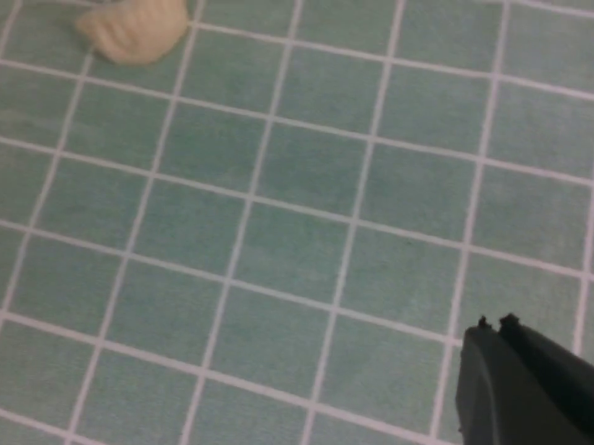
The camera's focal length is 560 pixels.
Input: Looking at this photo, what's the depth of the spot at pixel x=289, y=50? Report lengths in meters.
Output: 0.278 meters
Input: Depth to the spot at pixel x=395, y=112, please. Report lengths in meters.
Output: 0.265 meters
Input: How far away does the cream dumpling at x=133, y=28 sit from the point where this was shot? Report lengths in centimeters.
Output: 26.2 centimeters
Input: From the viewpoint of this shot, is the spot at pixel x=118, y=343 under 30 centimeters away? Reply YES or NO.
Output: YES
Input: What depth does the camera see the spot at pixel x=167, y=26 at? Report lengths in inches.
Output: 10.6 inches
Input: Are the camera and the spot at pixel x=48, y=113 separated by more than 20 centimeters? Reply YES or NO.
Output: YES
